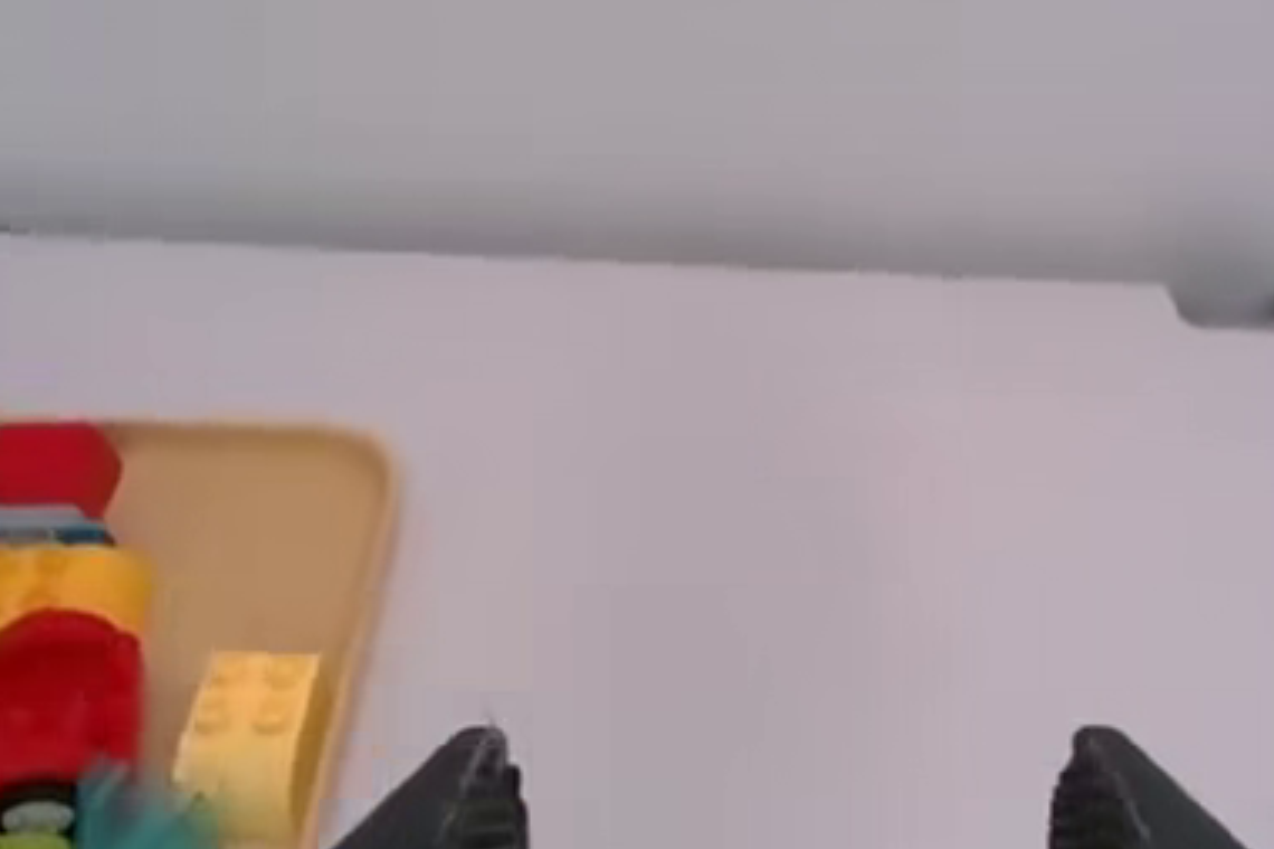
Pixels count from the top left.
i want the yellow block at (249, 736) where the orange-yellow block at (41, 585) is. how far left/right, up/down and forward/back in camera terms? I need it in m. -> Left: 0.075 m; up: 0.036 m; forward: 0.030 m
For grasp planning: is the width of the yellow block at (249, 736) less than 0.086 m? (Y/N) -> Y
